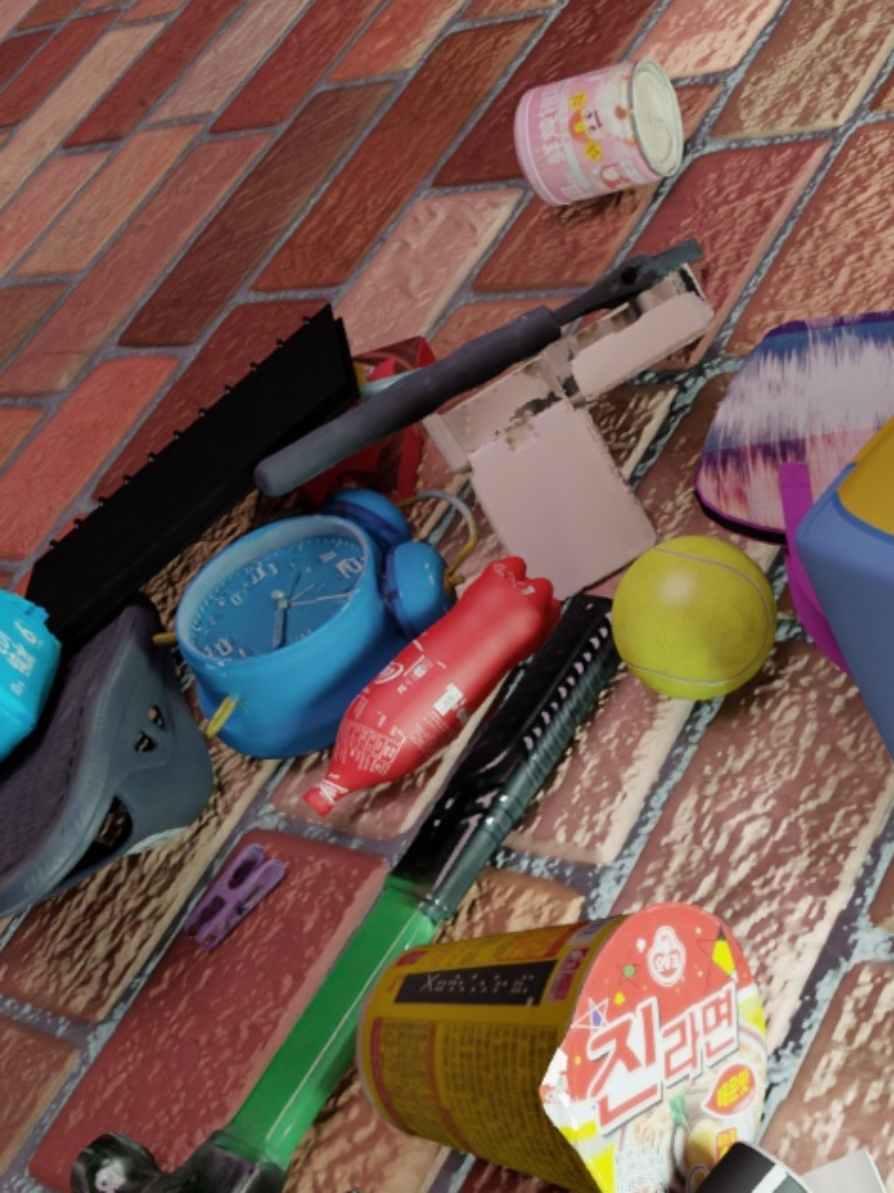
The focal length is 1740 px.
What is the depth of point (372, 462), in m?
0.929
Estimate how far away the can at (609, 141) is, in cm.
98.2
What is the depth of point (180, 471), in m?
0.918
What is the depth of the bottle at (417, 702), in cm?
75.6
